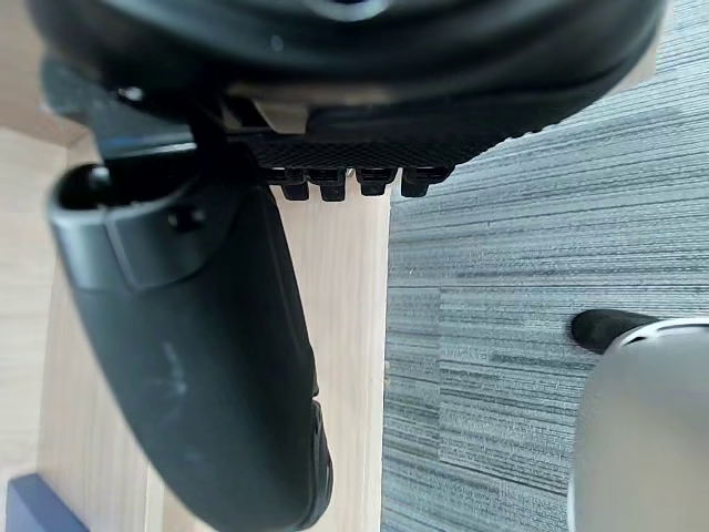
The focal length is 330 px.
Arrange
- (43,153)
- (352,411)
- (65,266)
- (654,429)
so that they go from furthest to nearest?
1. (352,411)
2. (43,153)
3. (654,429)
4. (65,266)

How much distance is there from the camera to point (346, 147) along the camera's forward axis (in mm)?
69

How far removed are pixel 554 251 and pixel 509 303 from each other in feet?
0.367

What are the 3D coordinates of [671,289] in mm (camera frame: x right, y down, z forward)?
(436, 27, 464)

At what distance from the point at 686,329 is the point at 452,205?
504mm

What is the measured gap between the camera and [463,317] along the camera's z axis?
24.52 inches

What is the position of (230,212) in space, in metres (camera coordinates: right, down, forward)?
(-0.020, -0.009, 0.053)

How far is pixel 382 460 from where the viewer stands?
685mm

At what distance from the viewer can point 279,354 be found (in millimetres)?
63

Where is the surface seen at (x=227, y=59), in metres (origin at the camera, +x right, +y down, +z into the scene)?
(-0.017, -0.027, 0.043)

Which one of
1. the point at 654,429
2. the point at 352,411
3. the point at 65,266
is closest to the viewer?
the point at 65,266

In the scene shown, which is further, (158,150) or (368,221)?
(368,221)

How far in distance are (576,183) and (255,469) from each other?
24.79 inches

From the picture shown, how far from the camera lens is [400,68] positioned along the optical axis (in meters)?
0.046

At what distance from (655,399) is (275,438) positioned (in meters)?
0.189

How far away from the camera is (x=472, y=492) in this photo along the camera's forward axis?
0.583 m

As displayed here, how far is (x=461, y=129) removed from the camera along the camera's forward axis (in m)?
0.061

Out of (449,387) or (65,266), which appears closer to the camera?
(65,266)

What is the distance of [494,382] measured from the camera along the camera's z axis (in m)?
0.581

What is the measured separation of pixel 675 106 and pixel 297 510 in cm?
68.7

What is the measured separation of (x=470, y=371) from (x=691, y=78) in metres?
0.558

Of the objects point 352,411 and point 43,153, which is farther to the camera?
point 352,411

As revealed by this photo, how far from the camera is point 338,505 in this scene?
66.7 centimetres
